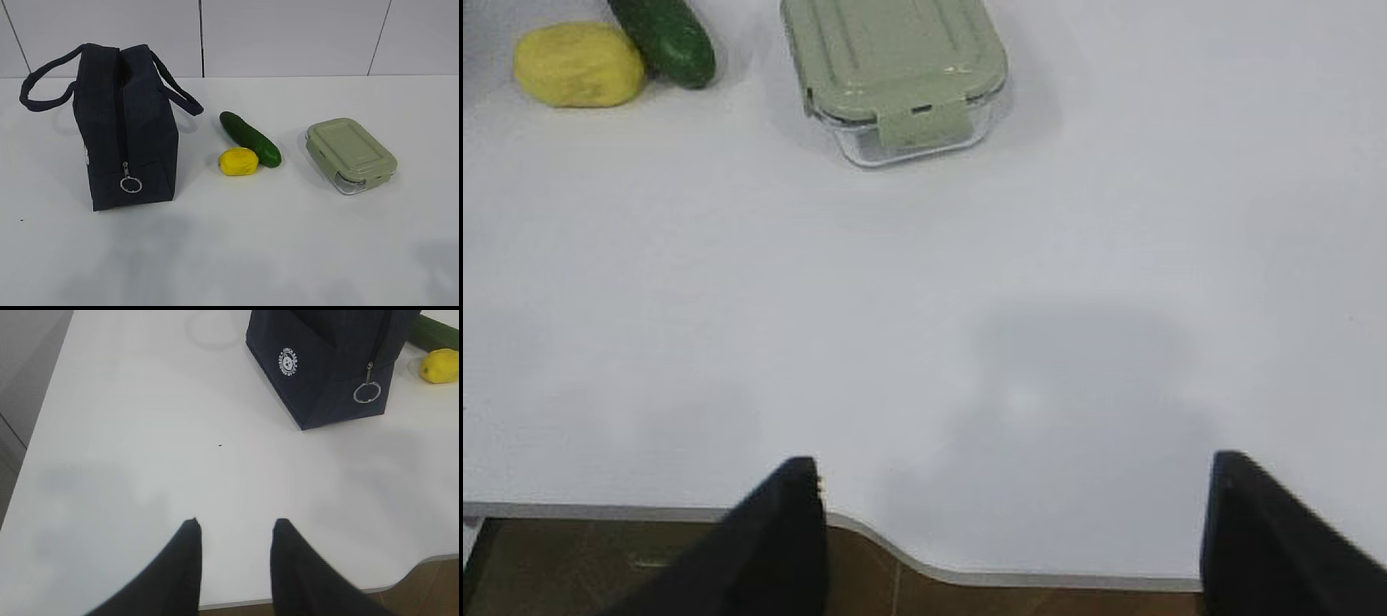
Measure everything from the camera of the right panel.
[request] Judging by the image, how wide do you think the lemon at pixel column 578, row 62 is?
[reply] 4.6 centimetres.
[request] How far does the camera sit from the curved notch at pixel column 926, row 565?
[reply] 34.2 centimetres.
